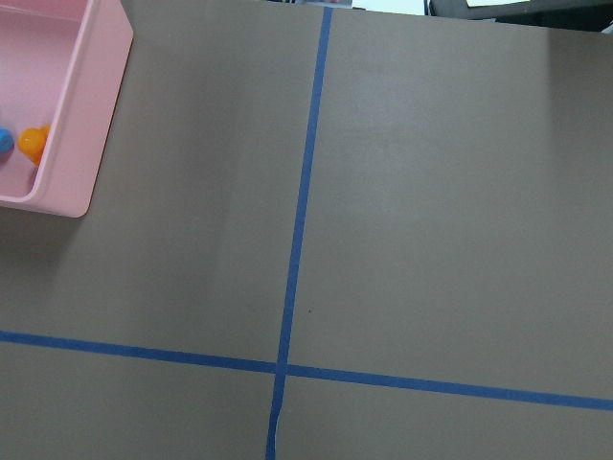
### At what distance from the camera does pixel (151, 437) appear in cm? Format: JSON
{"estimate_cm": 40.8}

### Give me the range from the camera to pixel (124, 359). Measure in cm. Format: JSON
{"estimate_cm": 42.2}

### How far away from the viewer does pixel (267, 284) sit in cm? Format: JSON
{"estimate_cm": 43.8}

### What's the camera depth reading for pixel (472, 109) in cm? Format: JSON
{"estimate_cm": 47.9}

